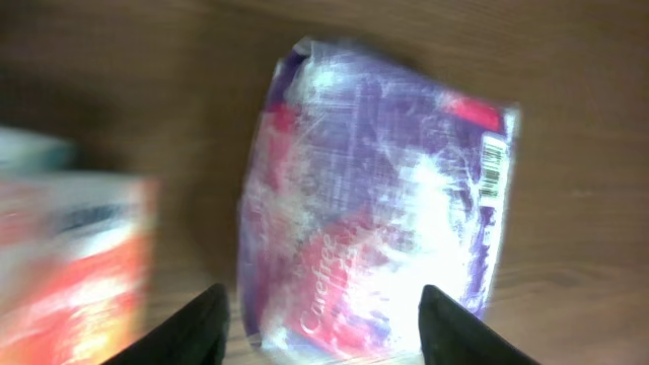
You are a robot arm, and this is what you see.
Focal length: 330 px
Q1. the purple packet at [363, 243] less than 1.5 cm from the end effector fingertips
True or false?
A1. false

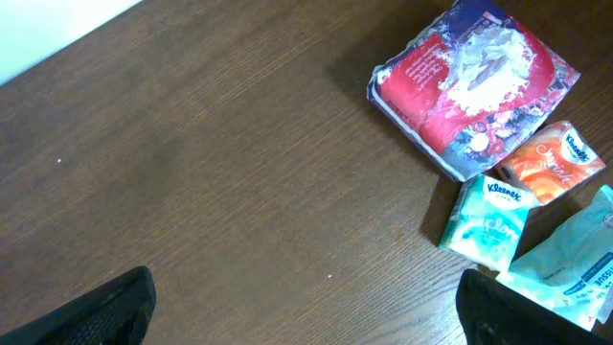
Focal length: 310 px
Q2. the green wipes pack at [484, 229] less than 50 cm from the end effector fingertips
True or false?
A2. true

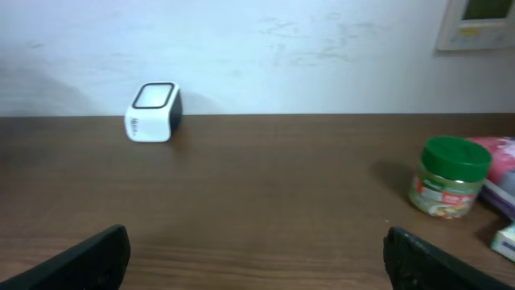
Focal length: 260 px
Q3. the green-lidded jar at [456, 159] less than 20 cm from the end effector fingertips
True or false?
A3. false

